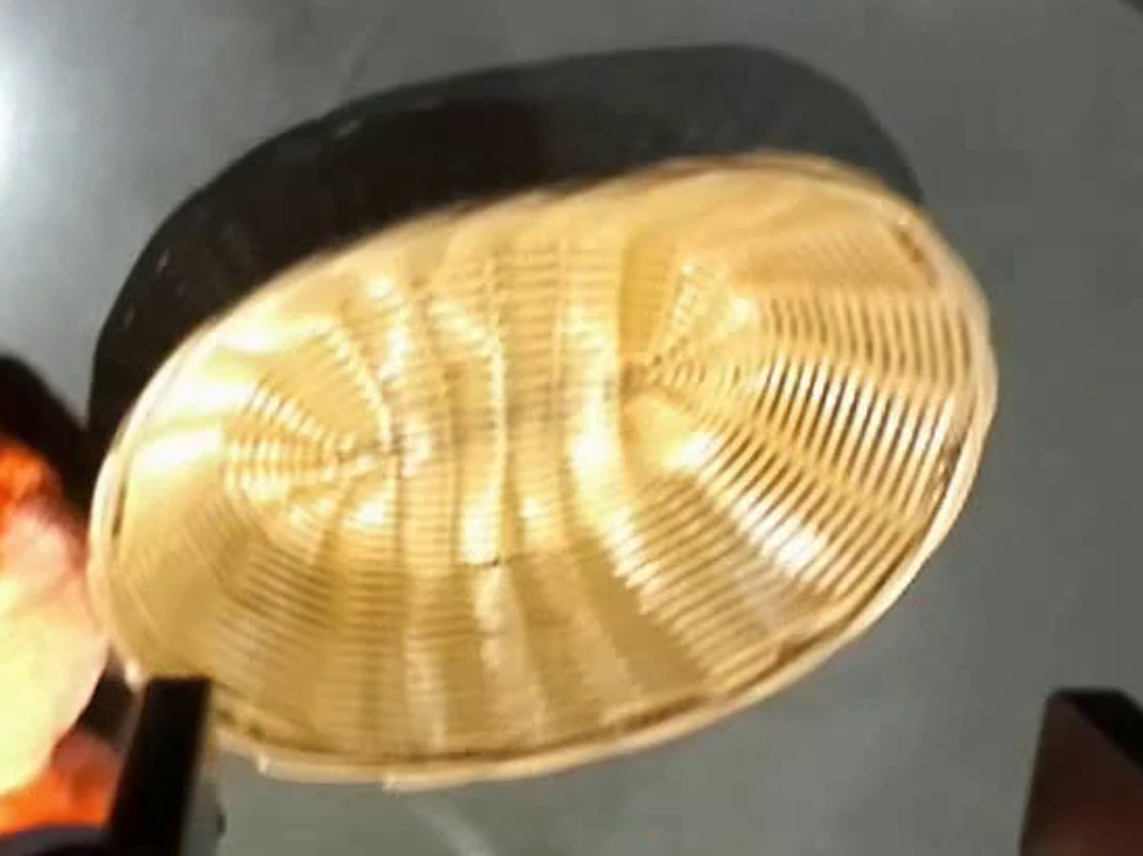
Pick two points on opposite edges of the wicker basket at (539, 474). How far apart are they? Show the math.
Real size ~ 21.7 cm
Edge pixels: (94, 581), (994, 381)
Size in pixels = sqrt((994 - 94)**2 + (581 - 381)**2) = 922 px
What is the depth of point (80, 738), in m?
0.407
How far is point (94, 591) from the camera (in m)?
0.343
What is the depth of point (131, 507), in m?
0.346
